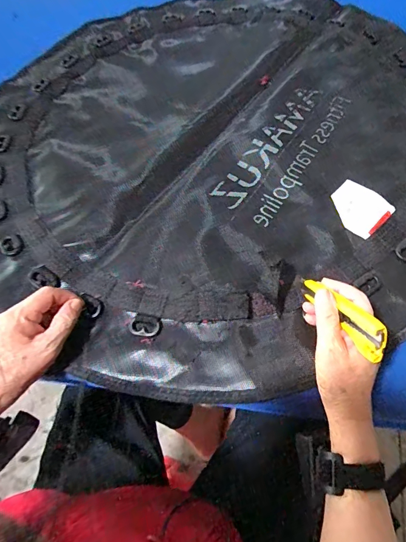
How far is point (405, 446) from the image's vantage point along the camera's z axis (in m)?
0.971

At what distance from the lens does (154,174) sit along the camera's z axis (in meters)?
0.580

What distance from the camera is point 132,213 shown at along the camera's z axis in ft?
1.836

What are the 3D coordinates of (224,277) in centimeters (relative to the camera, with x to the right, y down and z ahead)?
(3.2, 0.5, 48.8)

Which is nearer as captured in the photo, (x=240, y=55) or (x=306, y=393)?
(x=306, y=393)

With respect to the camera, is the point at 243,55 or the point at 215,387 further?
the point at 243,55

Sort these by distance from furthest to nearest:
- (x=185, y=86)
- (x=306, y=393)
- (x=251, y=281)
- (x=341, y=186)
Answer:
(x=185, y=86) > (x=341, y=186) > (x=251, y=281) > (x=306, y=393)

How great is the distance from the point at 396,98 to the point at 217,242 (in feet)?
1.452

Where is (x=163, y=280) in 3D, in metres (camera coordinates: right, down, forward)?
(-0.050, 0.009, 0.505)

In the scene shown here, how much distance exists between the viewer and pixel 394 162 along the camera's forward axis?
1.739 ft

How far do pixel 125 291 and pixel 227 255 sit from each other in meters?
0.143

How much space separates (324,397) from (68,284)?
0.360m

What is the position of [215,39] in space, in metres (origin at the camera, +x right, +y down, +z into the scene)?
(0.029, -0.511, 0.751)

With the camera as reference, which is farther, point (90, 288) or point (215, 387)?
point (90, 288)

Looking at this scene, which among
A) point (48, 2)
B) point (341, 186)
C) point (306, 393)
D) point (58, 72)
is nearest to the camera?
point (306, 393)

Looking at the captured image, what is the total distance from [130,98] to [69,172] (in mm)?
194

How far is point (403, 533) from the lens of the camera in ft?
3.038

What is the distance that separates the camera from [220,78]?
2.235 feet

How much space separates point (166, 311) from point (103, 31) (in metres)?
0.692

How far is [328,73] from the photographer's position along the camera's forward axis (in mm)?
642

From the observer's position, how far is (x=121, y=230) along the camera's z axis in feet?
1.806

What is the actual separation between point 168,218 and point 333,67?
0.463 meters

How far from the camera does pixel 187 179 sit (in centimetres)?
56.5
